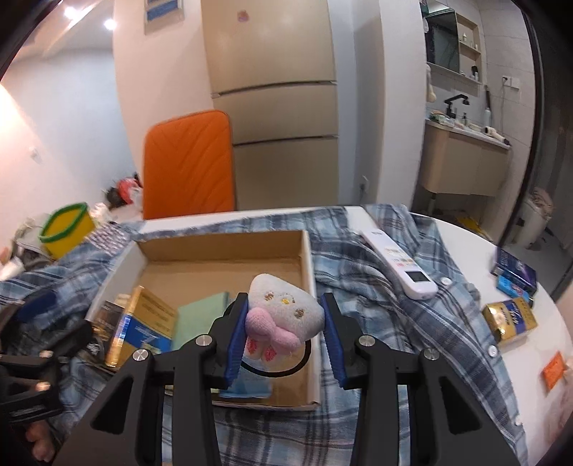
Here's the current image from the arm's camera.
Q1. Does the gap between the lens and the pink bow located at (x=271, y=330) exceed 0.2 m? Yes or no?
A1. no

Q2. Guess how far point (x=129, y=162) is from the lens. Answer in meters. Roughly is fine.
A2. ~2.47 m

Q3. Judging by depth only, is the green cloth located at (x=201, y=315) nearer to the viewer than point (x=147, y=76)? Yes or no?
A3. yes

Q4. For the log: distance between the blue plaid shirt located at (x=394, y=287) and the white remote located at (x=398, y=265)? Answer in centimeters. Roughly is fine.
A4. ~3 cm

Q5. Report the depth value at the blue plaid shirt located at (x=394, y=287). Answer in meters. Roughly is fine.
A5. ~0.19 m

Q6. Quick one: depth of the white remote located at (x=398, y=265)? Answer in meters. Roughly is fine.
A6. ~0.21 m

